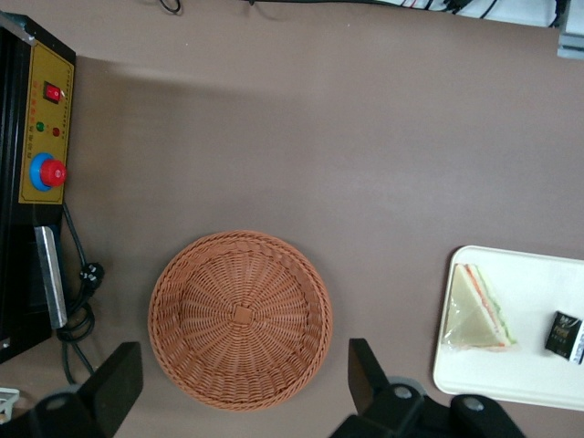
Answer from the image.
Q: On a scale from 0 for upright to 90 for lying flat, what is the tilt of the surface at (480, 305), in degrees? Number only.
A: 90
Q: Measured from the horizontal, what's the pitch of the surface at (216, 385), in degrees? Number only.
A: 46
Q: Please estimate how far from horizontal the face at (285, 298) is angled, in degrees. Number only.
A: 2
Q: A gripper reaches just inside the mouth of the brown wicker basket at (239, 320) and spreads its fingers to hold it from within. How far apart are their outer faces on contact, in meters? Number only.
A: 0.274
